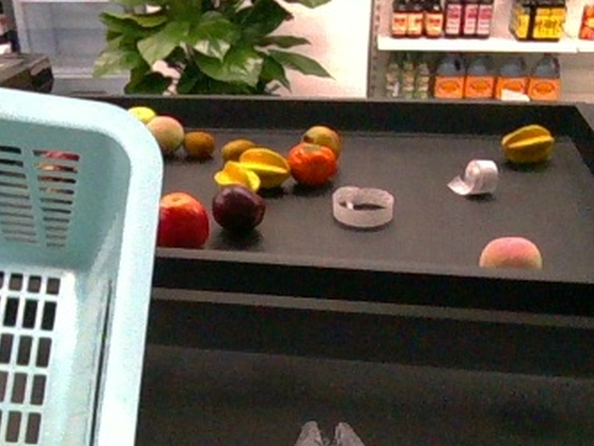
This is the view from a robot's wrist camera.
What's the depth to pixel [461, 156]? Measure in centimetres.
138.6
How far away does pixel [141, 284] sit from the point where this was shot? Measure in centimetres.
34.5
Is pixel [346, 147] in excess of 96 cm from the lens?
Yes.
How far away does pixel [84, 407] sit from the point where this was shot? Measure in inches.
17.8
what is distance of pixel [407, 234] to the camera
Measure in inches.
43.6
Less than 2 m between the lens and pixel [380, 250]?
Yes.
